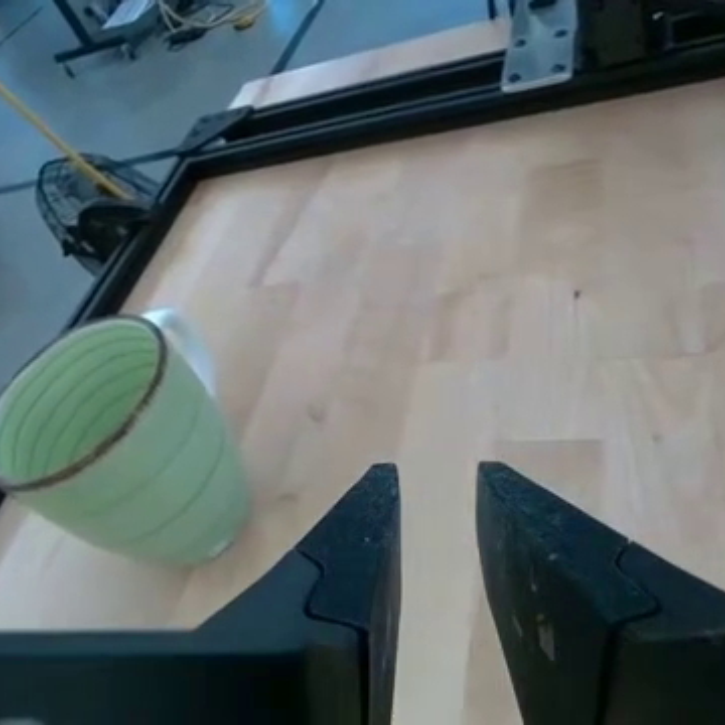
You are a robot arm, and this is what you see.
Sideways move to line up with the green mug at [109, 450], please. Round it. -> Probably 4 inches to the left.
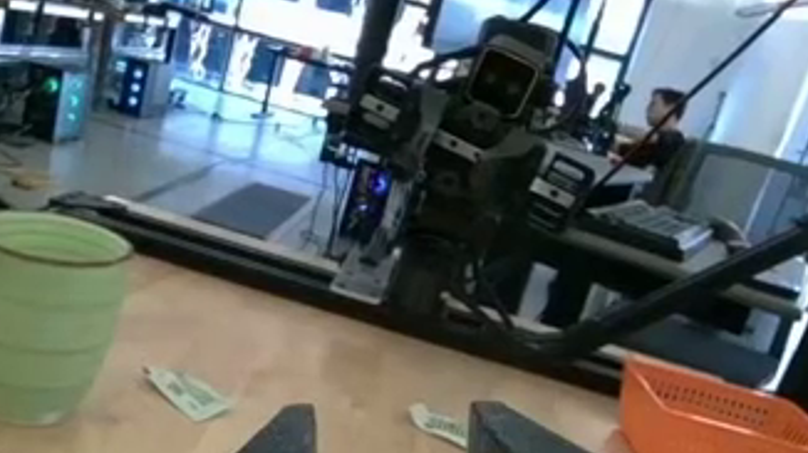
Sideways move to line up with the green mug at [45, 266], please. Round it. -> Probably 6 inches to the left.
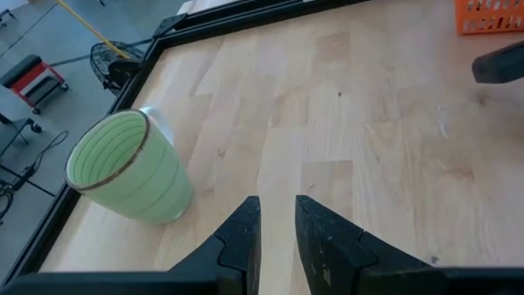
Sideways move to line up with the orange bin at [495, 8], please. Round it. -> Probably 9 inches to the right.
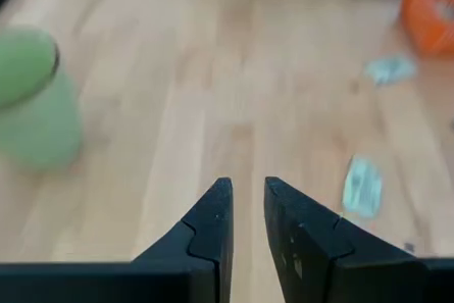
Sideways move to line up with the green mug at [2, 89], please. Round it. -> Probably 7 inches to the left.
